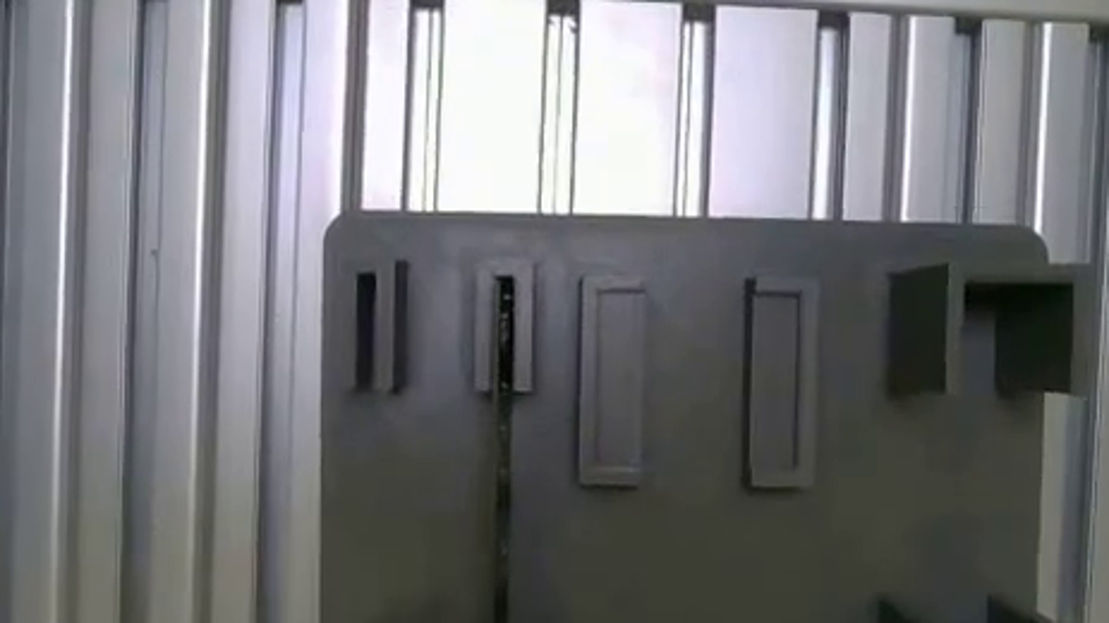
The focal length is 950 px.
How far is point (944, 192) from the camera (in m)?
0.278
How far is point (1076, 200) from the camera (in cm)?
27.7
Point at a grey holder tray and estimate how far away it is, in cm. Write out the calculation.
Position in the image: (779, 446)
Endpoints: (323, 474), (1037, 498)
Span in the image = sqrt((1037 - 323)^2 + (498 - 474)^2) = 714 px
Physical span ≈ 20.6 cm
Distance from the camera = focal length * physical span / span in the image = 950 * 20.6 / 714 = 27.4 cm
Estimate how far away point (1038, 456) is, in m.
0.272
